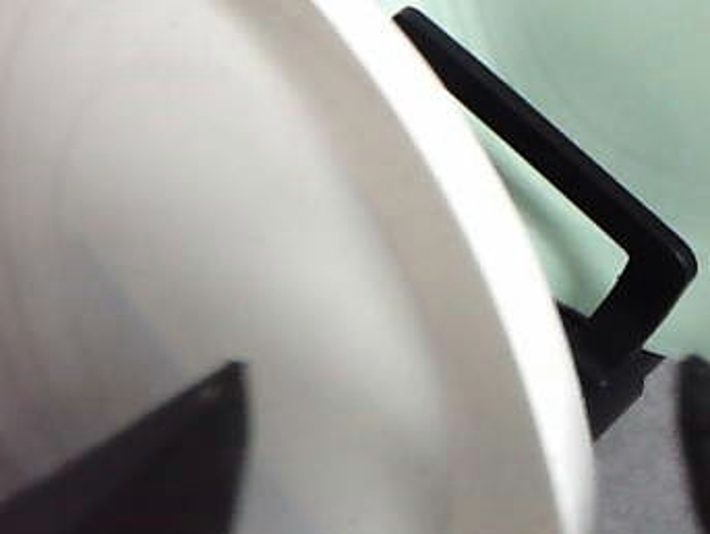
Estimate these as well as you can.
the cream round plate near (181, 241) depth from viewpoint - 7.6 in
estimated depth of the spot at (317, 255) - 6.6 in
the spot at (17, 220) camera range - 8.2 in
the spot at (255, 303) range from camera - 7.2 in
